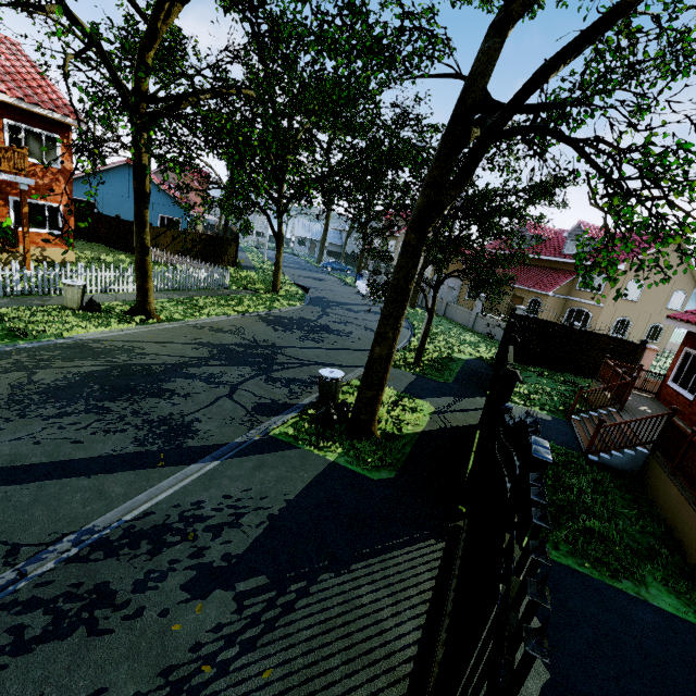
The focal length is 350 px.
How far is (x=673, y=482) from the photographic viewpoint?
686 centimetres

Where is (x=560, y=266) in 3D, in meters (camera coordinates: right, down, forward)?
(18.59, -7.08, 30.42)

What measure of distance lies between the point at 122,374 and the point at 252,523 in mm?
5776

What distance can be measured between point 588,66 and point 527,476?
400 inches

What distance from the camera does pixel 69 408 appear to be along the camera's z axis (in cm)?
684

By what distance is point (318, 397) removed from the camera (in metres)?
9.50

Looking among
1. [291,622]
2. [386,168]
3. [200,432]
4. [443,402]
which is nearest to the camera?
[291,622]

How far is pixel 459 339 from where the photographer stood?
2083 centimetres

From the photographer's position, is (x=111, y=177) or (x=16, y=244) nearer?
(x=16, y=244)

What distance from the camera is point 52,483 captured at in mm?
5078

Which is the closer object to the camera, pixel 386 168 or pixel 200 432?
pixel 200 432

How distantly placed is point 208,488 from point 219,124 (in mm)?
8788

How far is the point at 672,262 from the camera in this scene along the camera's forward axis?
27.6 metres

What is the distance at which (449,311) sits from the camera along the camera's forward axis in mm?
27938

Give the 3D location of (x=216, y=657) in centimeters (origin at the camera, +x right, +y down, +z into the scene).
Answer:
(-128, 302, 339)

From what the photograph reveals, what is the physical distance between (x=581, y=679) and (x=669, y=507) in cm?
473

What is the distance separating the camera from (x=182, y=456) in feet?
20.4

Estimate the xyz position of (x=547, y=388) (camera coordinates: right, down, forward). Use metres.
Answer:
(8.01, 1.64, 13.97)

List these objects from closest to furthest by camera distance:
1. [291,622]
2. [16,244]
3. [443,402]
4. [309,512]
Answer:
[291,622] → [309,512] → [443,402] → [16,244]

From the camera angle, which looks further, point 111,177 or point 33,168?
point 111,177

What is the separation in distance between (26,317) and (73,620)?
10302 mm

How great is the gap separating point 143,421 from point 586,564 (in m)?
8.14

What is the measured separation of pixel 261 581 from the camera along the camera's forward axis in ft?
13.8
